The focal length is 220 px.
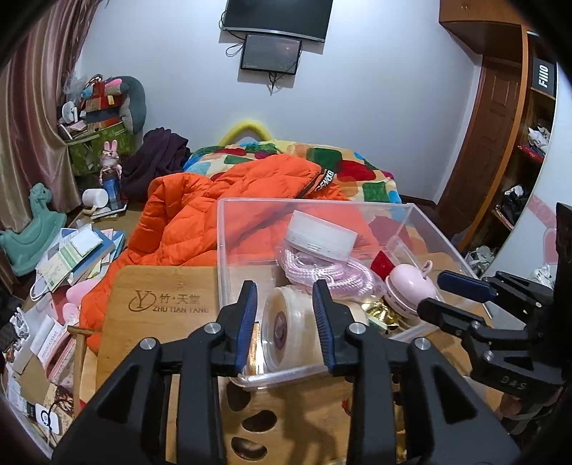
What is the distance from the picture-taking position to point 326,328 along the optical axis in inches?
3.25

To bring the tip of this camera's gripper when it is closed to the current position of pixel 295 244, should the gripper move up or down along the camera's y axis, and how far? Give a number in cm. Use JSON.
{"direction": "up", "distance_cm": 2.3}

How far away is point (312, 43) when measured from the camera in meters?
1.175

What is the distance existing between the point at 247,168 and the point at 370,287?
0.925 ft

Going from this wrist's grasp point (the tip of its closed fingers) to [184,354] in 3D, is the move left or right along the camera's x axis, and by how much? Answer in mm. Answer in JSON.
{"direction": "left", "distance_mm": 36}

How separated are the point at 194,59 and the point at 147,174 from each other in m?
1.122

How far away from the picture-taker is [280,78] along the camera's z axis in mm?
1346

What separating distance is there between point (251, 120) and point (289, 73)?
472 millimetres

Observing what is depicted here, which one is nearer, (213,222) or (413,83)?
(213,222)

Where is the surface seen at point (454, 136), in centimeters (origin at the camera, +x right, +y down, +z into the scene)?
(183.0, -103.1, 170.2)

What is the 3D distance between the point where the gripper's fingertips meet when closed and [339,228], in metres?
0.079

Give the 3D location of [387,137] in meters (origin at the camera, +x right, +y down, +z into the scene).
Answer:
(0.919, -0.852, 1.720)

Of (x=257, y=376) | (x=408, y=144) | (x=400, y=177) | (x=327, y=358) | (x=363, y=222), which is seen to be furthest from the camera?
(x=400, y=177)

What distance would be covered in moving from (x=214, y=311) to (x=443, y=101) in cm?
245.8

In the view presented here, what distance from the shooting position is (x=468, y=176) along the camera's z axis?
163.2cm

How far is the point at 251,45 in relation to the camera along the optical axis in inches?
43.49

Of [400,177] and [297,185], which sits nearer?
[297,185]

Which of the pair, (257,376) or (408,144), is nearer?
(257,376)

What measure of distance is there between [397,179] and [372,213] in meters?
2.121

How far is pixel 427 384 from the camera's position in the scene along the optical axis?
0.045m

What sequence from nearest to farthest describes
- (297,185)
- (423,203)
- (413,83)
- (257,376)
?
1. (257,376)
2. (297,185)
3. (413,83)
4. (423,203)

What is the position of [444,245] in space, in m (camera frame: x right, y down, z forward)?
(0.194, 0.018, 0.218)

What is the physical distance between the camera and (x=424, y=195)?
218.4 cm

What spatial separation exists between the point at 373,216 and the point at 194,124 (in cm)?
166.4

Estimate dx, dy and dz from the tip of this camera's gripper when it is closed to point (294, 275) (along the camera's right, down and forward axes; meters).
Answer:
(0.006, -0.003, 0.022)

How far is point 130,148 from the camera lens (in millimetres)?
1288

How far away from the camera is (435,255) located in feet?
0.764
